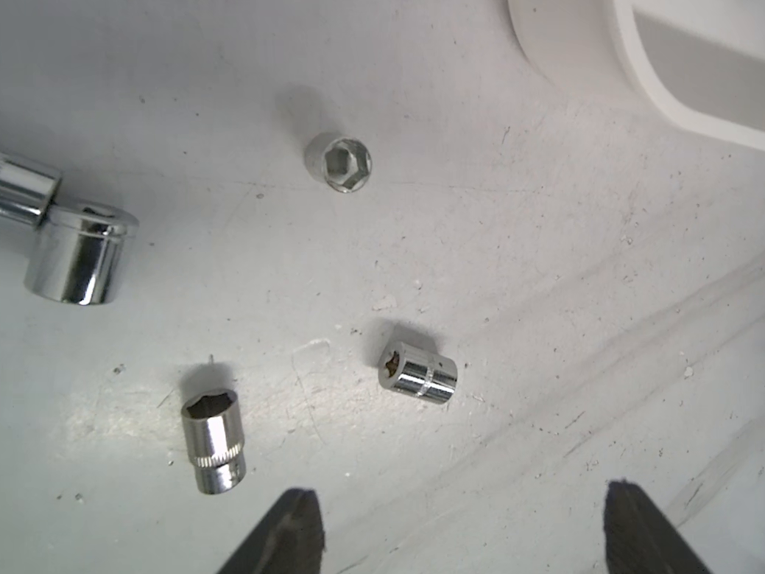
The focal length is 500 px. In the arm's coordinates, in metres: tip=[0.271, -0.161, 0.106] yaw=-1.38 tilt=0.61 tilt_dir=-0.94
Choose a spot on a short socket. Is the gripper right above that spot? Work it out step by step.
Short socket: at (211, 411)
Going straight down, the gripper lands at: (302, 327)
Error right in the image ≈ -0.032 m
Error up in the image ≈ -0.013 m
Image right, in the arm's axes = (cos(yaw), sin(yaw)) = (cos(-1.38), sin(-1.38)) = (0.190, -0.982)
Image up, in the arm's axes = (-sin(yaw), cos(yaw)) = (0.982, 0.190)
Move = error right * image right + error up * image up = -0.032 * (0.190, -0.982) + (-0.013) * (0.982, 0.190) = (-0.019, 0.029) m
Goal = tip + move = (0.271, -0.161) + (-0.019, 0.029) = (0.252, -0.132) m
Length of the move = sqrt((-0.019)^2 + 0.029^2) = 0.035 m
Lined up (within 0.02 m)? 0.035 >= 0.02, so no
